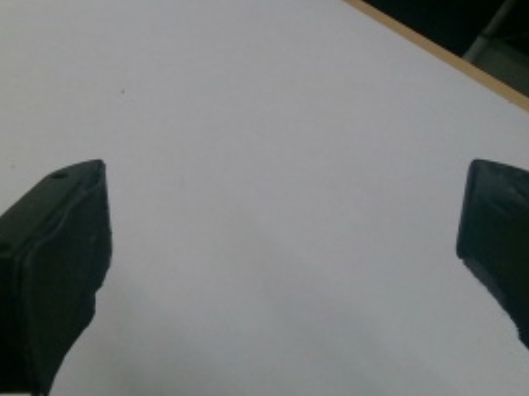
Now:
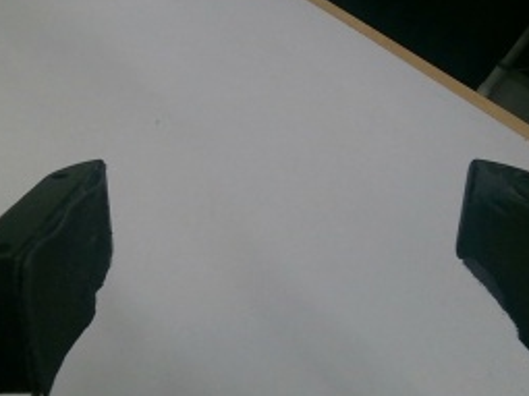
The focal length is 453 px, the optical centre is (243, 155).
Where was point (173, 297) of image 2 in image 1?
[145, 282]
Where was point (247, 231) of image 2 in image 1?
[226, 208]
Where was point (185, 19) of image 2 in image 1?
out of view
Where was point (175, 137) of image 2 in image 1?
[146, 111]
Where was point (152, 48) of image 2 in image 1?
[120, 18]
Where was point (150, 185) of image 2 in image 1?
[119, 163]
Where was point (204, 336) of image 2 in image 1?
[180, 324]
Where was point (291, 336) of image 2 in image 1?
[275, 319]
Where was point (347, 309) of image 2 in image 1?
[334, 287]
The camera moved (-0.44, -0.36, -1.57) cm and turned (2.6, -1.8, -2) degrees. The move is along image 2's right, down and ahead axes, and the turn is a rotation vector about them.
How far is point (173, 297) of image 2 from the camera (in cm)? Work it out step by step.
In image 1: (145, 282)
Lens distortion: small
Corrected for the turn = (145, 282) rotated by (-2.6, 1.8, 2) degrees = (154, 300)
Parallax in x = 154 − 173 = -19 px
Pixels from centre = 154 − 243 = -89 px
Depth = (focal length × move right − pixels from centre × move ahead) / parallax = (453 × (-0.44) − (-89) × (-1.57)) / (-19) = (-199.32 − 139.73) / (-19) = -339.05 / (-19) = 17.8 cm
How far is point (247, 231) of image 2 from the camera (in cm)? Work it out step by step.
In image 1: (226, 208)
Lens distortion: small
Corrected for the turn = (226, 208) rotated by (-2.6, 1.8, 2) degrees = (238, 229)
Parallax in x = 238 − 247 = -9 px, too small to triangulate
Depth ≈ 21.4 cm
